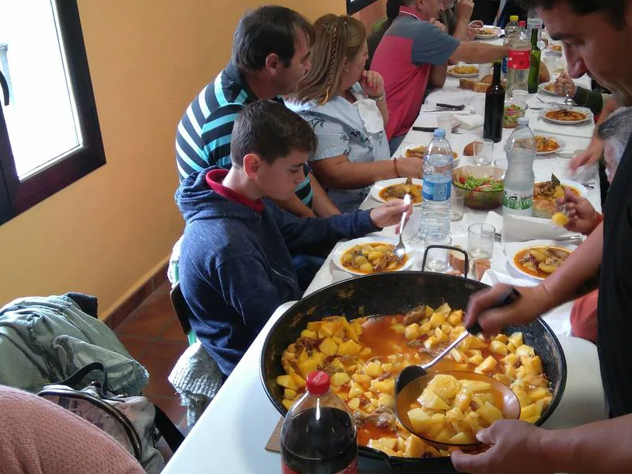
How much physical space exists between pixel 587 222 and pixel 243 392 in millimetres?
1073

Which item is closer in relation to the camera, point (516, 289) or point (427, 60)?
point (516, 289)

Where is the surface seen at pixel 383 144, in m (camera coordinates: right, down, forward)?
(0.30, -0.40, 2.87)

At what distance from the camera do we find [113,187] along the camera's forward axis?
9.83ft

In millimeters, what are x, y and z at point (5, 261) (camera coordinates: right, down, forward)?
(-1095, 85, 2449)

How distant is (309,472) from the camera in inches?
32.3

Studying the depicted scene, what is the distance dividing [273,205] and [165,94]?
4.59ft

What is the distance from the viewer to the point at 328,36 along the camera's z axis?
2555 mm

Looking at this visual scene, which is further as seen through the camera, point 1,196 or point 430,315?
point 1,196

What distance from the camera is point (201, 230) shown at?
173cm

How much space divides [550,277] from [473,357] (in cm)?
24

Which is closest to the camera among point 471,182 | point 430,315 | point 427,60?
point 430,315

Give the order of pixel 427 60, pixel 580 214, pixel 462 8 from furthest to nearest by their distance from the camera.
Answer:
pixel 462 8 → pixel 427 60 → pixel 580 214

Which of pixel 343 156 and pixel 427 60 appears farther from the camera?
pixel 427 60

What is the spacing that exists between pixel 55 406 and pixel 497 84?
213 cm

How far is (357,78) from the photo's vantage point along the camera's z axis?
9.10 feet

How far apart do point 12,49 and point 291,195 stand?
3.86 feet

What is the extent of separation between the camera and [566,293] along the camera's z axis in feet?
4.03

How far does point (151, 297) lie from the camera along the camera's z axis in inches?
129

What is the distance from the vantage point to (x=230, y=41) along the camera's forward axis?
12.8 ft

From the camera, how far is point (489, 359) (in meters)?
1.32

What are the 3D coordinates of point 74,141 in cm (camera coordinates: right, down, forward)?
(-99, -40, 281)

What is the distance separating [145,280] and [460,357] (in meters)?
2.20
